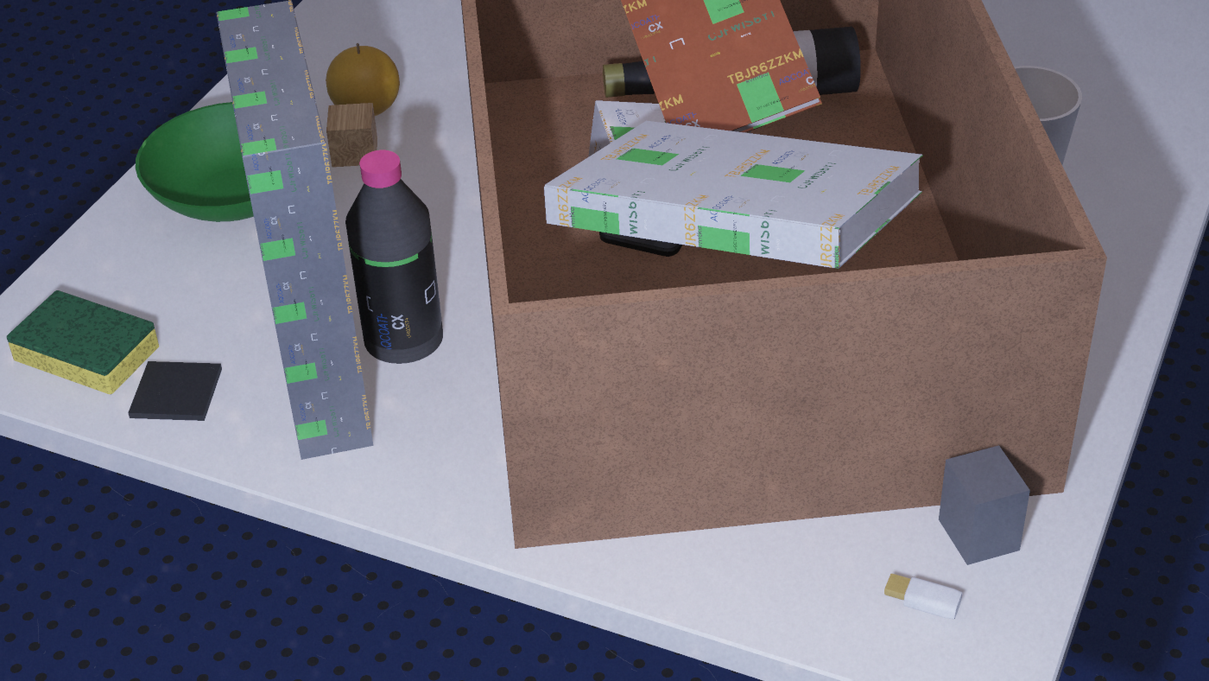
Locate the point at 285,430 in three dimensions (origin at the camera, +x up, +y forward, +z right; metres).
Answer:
(-0.069, 1.456, -0.244)

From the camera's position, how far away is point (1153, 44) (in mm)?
1815

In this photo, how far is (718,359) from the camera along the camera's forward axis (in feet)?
4.127

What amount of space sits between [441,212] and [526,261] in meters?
0.106

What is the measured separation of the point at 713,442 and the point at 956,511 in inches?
7.04

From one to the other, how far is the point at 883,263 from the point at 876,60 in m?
0.302

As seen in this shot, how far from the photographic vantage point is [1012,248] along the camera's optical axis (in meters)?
1.415

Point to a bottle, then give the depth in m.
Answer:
(393, 264), 1.442 m

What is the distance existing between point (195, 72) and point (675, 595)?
194.1 centimetres

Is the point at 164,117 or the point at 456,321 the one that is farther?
the point at 164,117

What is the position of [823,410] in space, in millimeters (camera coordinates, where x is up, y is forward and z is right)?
(-47, 1300, 150)

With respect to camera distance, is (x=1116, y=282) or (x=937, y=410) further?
(x=1116, y=282)

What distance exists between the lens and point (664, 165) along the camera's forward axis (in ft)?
4.516

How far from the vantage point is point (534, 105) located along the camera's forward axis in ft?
5.793

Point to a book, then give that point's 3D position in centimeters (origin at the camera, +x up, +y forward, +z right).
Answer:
(737, 192), at (10.3, 131.8, 9.2)

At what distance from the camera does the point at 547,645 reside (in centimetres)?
213.4

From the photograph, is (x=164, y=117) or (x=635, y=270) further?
(x=164, y=117)

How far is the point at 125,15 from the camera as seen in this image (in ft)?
10.373

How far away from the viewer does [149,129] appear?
9.556ft
